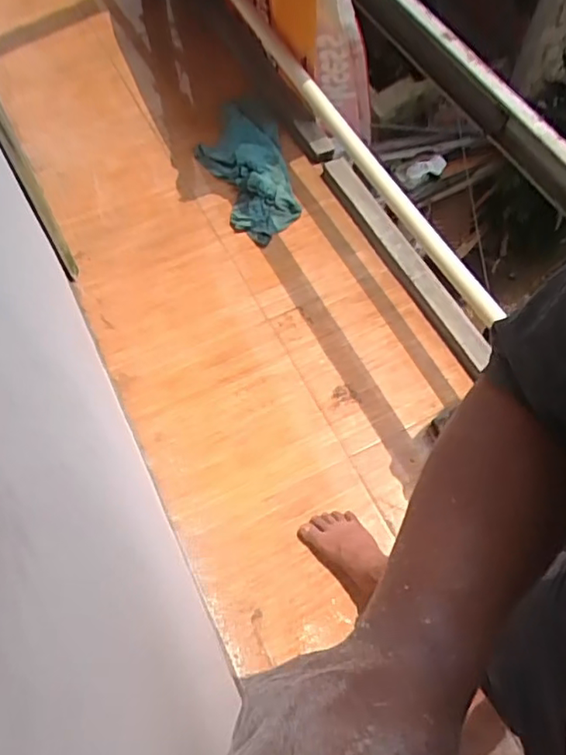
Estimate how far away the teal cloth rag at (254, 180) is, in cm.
163.2
